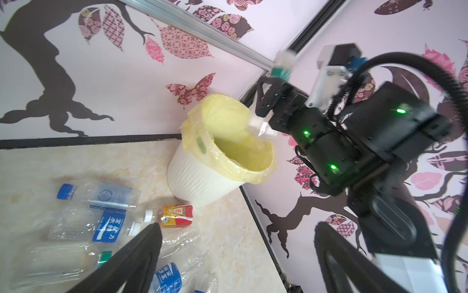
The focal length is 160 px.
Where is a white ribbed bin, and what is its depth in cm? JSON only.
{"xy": [199, 185], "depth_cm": 47.0}
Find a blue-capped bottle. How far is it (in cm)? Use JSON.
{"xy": [100, 194], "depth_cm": 39.3}
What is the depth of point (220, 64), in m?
0.56
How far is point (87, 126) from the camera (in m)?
0.49
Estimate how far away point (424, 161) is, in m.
0.42
